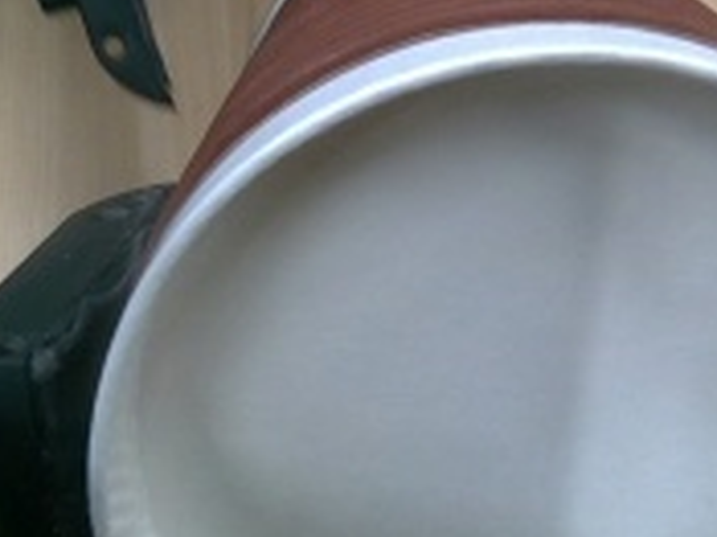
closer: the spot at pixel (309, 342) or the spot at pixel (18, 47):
The spot at pixel (309, 342)
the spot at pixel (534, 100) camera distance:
59 mm
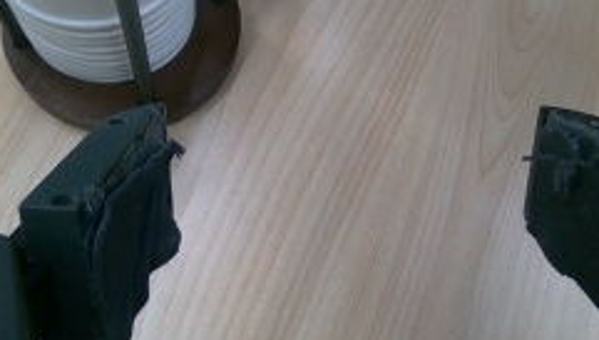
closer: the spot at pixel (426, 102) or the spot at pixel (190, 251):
The spot at pixel (190, 251)
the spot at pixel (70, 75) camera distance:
232 mm
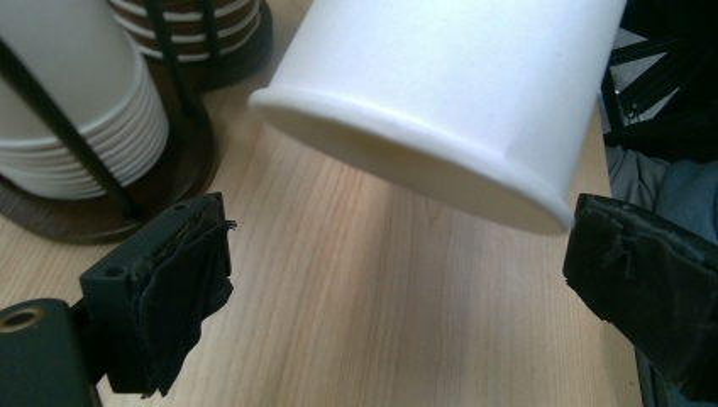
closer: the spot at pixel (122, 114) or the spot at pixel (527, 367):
The spot at pixel (122, 114)
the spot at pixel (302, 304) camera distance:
183 mm
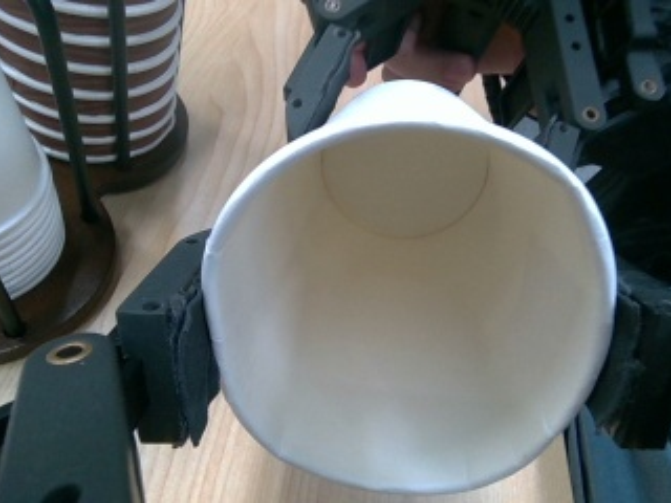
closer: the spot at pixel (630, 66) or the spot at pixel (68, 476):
The spot at pixel (68, 476)
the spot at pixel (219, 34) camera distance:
367 mm
